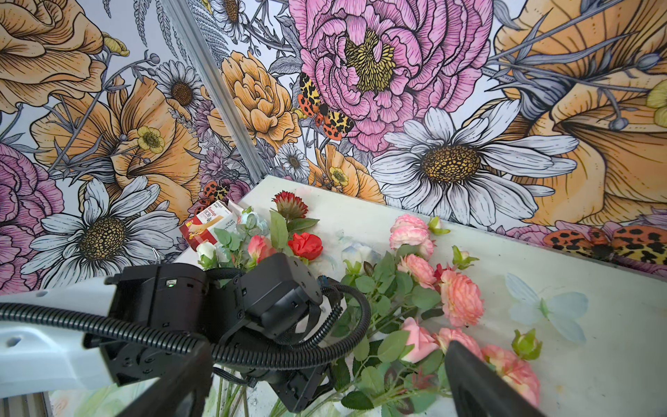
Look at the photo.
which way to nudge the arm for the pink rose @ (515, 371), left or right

right

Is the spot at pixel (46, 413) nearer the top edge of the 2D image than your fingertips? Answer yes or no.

No

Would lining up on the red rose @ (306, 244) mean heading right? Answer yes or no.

No

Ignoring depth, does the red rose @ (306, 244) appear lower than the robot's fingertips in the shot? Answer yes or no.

No

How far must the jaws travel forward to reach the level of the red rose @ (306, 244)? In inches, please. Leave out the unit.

14.2

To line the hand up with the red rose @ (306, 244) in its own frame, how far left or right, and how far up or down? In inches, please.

1.9 left, 7.2 down

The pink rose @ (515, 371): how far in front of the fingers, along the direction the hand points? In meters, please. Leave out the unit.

0.113

